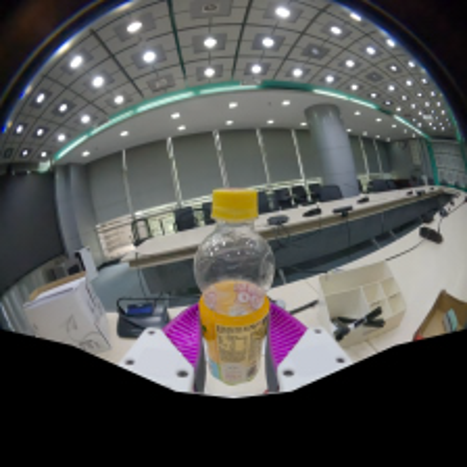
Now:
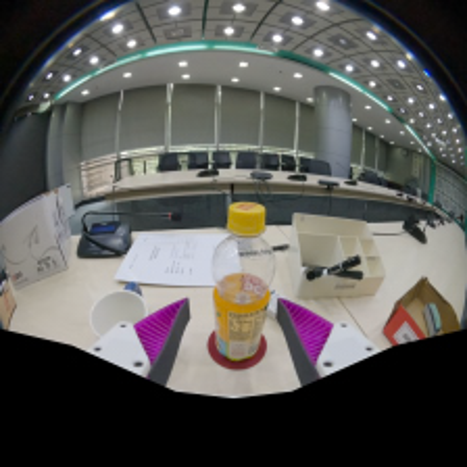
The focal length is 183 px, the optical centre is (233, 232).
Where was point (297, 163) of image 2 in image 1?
[307, 192]
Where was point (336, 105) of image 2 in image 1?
[329, 121]
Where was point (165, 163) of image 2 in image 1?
[182, 219]
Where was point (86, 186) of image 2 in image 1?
[105, 248]
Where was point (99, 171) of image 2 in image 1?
[116, 233]
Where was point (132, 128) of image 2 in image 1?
[141, 187]
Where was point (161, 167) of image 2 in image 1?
[178, 223]
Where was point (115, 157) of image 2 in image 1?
[130, 218]
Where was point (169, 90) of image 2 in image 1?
[170, 144]
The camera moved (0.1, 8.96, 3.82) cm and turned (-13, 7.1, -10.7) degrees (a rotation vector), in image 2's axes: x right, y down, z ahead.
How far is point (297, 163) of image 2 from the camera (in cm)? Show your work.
In image 1: (307, 192)
Lens distortion: too large to triangulate
Depth by eye: about 561.6 cm
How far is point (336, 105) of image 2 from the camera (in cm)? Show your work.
In image 1: (329, 121)
Lens distortion: too large to triangulate
Depth by eye: about 290.0 cm
